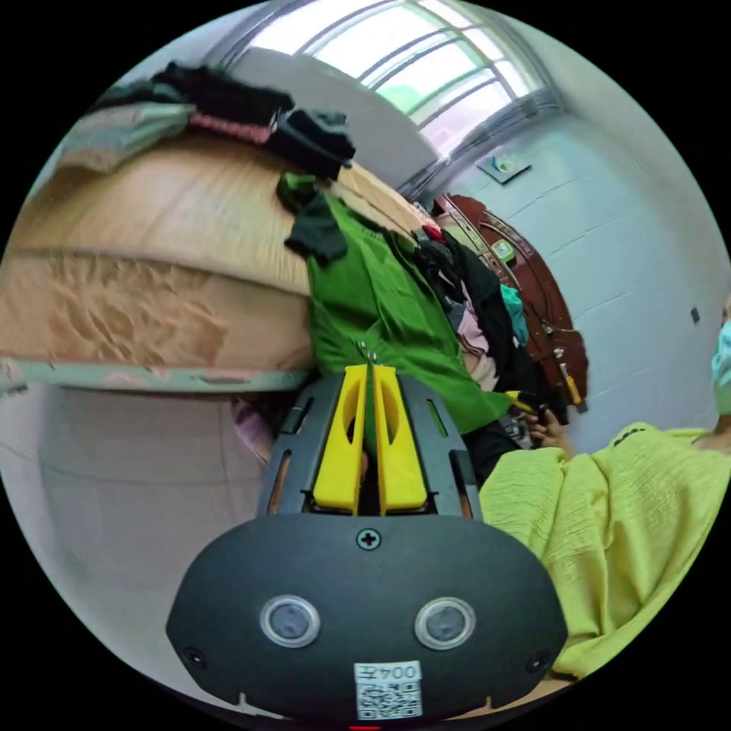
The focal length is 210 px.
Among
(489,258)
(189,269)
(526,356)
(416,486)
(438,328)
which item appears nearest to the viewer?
(416,486)

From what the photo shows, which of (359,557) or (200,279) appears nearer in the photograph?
(359,557)

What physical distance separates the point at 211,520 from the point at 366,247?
97.6 cm

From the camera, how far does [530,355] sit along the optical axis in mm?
1249

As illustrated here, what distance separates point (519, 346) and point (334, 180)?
136.7 cm

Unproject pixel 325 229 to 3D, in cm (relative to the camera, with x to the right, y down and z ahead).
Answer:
(-10.1, -33.1, 42.5)

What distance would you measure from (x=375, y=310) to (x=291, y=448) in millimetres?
394

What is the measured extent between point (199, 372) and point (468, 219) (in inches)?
98.90

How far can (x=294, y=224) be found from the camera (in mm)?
382

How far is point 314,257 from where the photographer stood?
36.7cm

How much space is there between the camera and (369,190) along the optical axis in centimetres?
96.7

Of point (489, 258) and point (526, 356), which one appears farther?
point (489, 258)

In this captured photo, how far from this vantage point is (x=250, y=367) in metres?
0.358

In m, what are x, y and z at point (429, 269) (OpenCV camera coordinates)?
(0.242, -0.410, 0.776)

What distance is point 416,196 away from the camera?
2.203 meters

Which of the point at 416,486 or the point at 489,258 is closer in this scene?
the point at 416,486

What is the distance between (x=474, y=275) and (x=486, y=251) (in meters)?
1.036

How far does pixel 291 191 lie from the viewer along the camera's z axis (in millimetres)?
380

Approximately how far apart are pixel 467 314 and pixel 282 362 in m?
0.769

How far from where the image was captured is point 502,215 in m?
1.587

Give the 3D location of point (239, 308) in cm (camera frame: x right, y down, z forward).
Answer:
(-19.2, -9.5, 27.6)

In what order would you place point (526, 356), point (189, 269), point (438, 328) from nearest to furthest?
point (189, 269)
point (438, 328)
point (526, 356)

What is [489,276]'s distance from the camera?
36.04 inches
